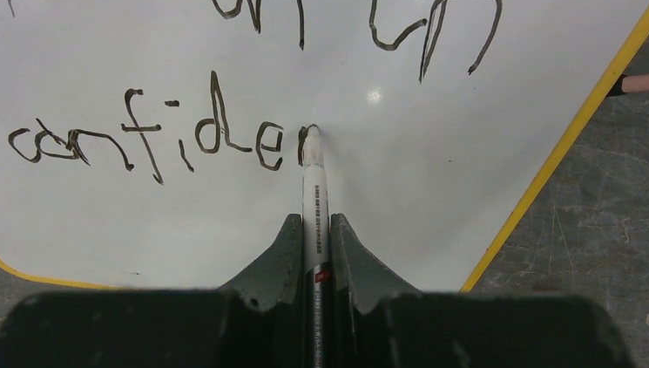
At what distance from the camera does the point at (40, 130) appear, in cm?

19.2 centimeters

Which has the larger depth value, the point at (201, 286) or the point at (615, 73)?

the point at (201, 286)

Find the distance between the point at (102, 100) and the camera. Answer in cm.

17.7 centimeters

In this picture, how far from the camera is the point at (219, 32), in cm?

15.1 centimeters

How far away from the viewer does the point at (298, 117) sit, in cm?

17.5 centimeters

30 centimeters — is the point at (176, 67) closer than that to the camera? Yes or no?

yes

